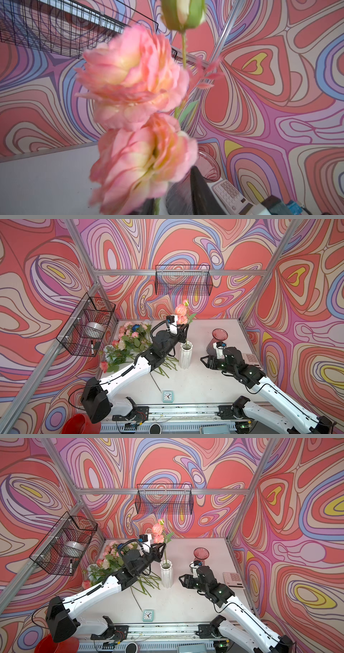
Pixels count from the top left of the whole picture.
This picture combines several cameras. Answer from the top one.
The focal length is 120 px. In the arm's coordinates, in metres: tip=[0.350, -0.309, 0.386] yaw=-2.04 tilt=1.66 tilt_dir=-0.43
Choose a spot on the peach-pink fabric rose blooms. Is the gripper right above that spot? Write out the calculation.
Peach-pink fabric rose blooms: pixel (134, 89)
Where the gripper would land: (172, 175)
Gap right in the picture ~ -0.043 m
Gap up in the picture ~ -0.001 m
Picture right, in the arm's axes = (cos(yaw), sin(yaw)) = (cos(-2.04), sin(-2.04)) = (-0.452, -0.892)
Picture up, in the arm's axes = (-sin(yaw), cos(yaw)) = (0.892, -0.452)
Move = gap right * picture right + gap up * picture up = -0.043 * (-0.452, -0.892) + (-0.001) * (0.892, -0.452) = (0.019, 0.039) m
Target = tip + move = (0.350, -0.309) + (0.019, 0.039) = (0.369, -0.270) m
Length of the move = sqrt(0.019**2 + 0.039**2) = 0.043 m
Lined up (within 0.02 m)? 0.043 >= 0.02, so no
